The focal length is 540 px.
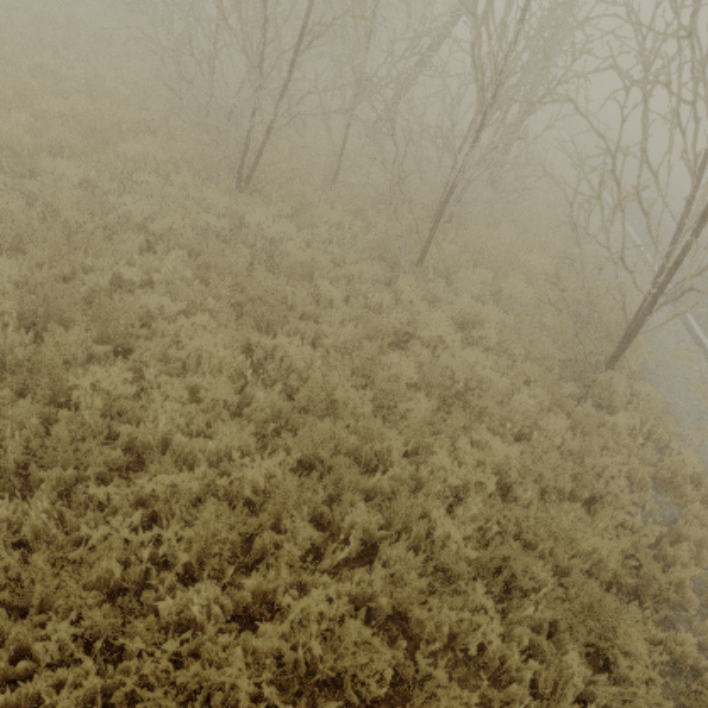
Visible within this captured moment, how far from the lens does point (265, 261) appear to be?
9.38 m

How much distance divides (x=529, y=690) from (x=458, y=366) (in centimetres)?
412

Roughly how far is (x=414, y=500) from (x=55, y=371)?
3.90m

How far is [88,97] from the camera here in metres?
11.4

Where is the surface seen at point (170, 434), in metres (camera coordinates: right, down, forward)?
(-1.85, 0.84, 5.89)

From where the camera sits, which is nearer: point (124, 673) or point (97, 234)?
point (124, 673)

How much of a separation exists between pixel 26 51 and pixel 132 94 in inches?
92.6

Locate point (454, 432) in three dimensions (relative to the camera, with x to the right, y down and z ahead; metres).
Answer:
(1.35, 1.04, 6.98)

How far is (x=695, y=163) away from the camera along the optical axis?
6.81 metres

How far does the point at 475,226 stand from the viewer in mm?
12030

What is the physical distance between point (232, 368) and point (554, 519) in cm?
420

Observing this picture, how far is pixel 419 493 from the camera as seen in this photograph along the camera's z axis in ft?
20.0

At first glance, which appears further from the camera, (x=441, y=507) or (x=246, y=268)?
(x=246, y=268)

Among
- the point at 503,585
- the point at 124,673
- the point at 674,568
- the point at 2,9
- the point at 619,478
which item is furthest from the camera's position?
the point at 2,9

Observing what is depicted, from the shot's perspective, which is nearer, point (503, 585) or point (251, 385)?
point (503, 585)

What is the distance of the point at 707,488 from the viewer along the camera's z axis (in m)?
7.25

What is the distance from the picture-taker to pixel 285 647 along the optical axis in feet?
15.0

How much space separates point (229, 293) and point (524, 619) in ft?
17.2

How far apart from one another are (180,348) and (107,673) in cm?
354

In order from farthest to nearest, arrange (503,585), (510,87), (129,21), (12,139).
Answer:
1. (129,21)
2. (510,87)
3. (12,139)
4. (503,585)

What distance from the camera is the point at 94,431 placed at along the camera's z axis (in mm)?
5754

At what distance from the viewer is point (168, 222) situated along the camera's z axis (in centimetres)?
838
